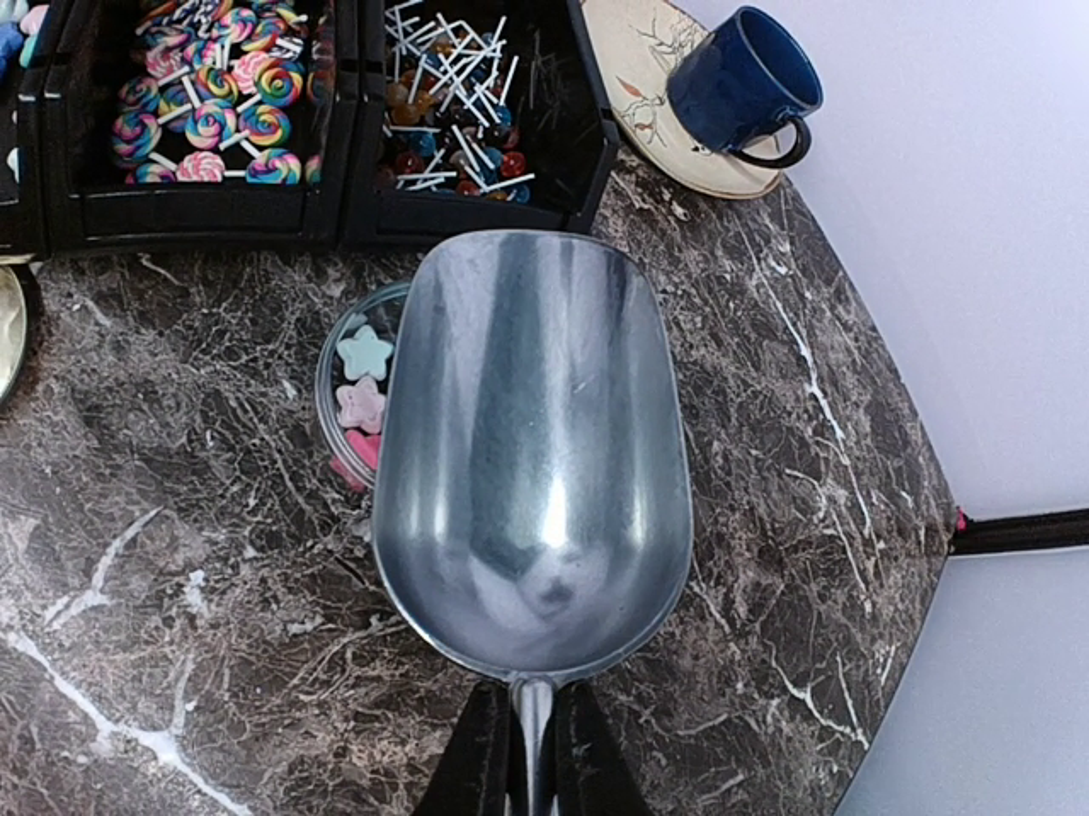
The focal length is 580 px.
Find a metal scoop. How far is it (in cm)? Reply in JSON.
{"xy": [535, 502], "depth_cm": 11.1}
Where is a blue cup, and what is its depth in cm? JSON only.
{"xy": [746, 84], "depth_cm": 32.2}
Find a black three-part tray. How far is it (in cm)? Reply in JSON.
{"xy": [70, 204], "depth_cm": 16.2}
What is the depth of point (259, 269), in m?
0.237
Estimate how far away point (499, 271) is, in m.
0.131
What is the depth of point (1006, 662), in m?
0.403
